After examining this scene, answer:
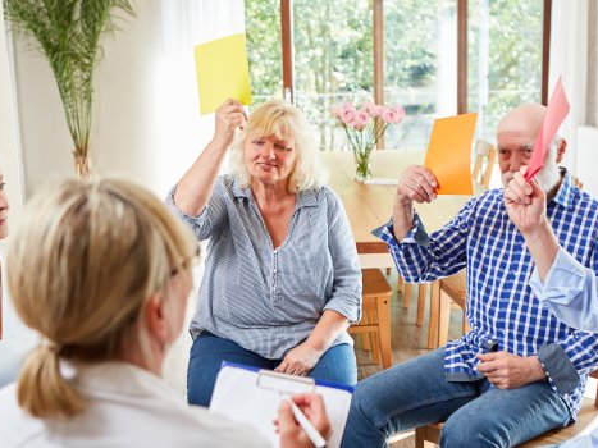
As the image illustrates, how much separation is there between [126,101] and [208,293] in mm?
4285

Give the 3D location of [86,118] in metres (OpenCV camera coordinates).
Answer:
(-1.50, -0.75, 6.17)

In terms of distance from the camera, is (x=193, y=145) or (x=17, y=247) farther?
(x=193, y=145)

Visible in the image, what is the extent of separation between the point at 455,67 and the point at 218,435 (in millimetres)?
6589

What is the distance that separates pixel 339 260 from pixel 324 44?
5028mm

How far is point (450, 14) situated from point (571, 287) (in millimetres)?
5725

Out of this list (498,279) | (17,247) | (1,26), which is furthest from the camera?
(1,26)

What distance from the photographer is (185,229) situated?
104 cm

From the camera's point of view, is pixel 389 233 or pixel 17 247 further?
pixel 389 233

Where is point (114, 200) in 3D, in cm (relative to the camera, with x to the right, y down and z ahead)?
(-20, -3, 97)

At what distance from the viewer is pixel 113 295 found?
3.10 feet

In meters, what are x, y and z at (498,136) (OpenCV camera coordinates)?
(0.50, -0.22, 2.12)

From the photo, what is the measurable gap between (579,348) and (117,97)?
195 inches

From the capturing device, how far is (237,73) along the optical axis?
2202 mm

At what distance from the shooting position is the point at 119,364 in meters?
0.98

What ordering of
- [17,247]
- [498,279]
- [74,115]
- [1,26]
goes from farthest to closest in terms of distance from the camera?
[74,115], [1,26], [498,279], [17,247]

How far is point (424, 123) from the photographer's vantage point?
7345mm

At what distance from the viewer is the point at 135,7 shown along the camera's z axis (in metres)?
6.22

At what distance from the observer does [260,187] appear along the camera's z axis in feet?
7.63

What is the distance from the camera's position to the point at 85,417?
37.4 inches

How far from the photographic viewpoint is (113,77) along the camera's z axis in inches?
247

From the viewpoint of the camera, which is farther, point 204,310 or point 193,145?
point 193,145

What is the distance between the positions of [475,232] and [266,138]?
1.98 feet
